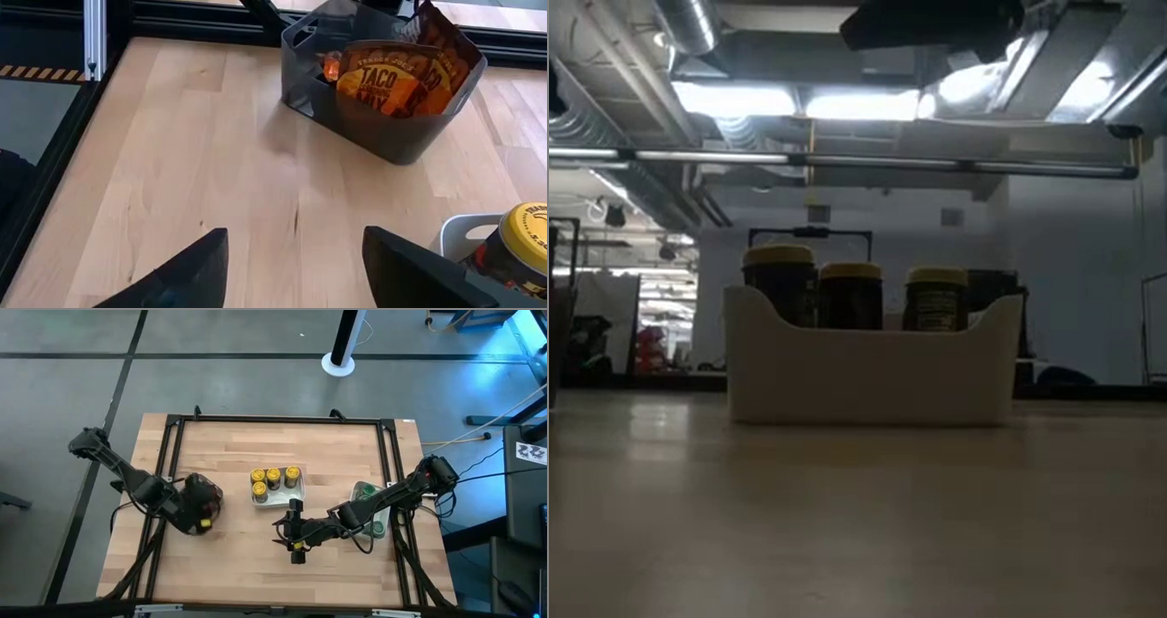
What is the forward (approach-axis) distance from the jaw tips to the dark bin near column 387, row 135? Estimated 0.254 metres.
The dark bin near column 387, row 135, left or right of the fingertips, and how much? From here, 0.121 metres to the right.
